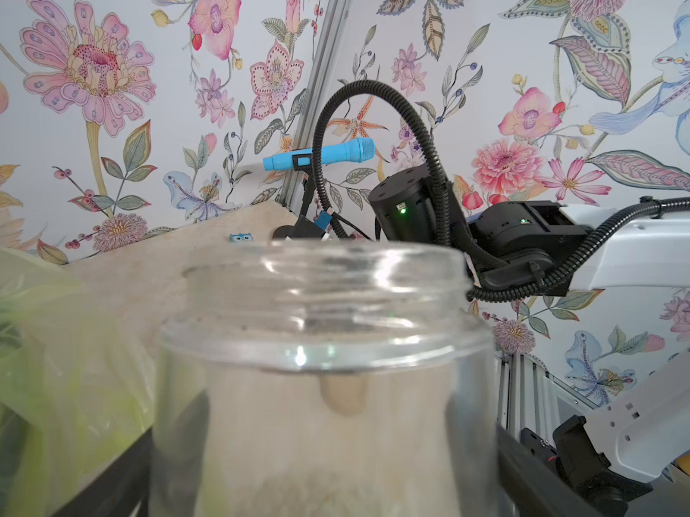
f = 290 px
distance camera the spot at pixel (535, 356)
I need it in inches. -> 28.7 in.
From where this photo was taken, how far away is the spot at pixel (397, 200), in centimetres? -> 23.3 cm.
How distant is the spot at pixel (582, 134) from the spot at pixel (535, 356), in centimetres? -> 46.6 cm.
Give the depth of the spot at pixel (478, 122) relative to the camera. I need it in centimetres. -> 61.8 cm.
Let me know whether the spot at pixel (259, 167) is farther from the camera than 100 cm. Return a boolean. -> False
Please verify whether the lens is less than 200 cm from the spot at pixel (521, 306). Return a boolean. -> True
